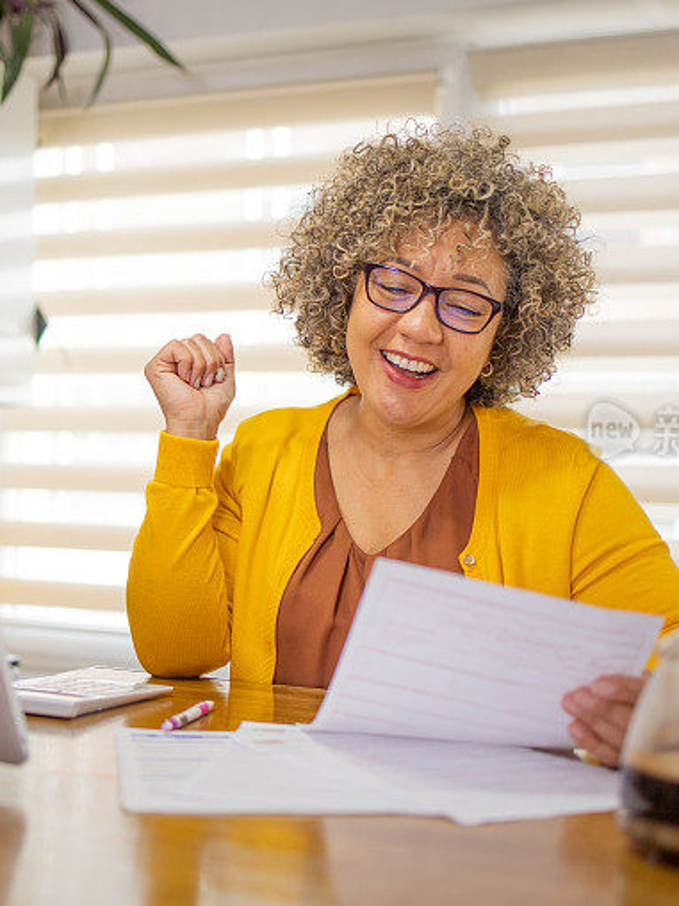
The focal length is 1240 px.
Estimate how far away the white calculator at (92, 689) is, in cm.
127.3
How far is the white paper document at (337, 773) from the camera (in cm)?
94.6
